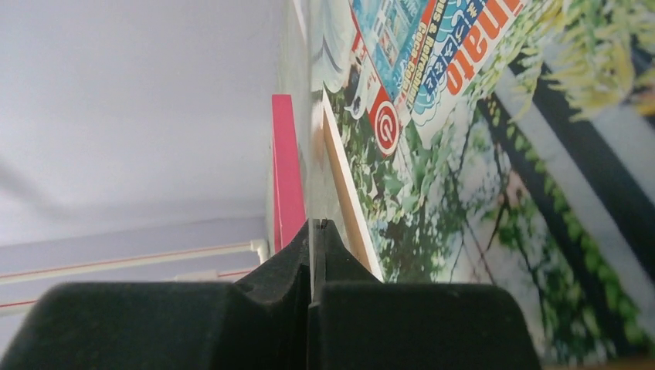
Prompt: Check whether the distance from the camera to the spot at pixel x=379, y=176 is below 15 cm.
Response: no

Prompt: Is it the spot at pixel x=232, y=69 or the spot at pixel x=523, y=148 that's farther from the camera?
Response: the spot at pixel x=232, y=69

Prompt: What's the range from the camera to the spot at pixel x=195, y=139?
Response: 69.5 cm

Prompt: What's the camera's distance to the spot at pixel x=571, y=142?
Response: 8.3 cm

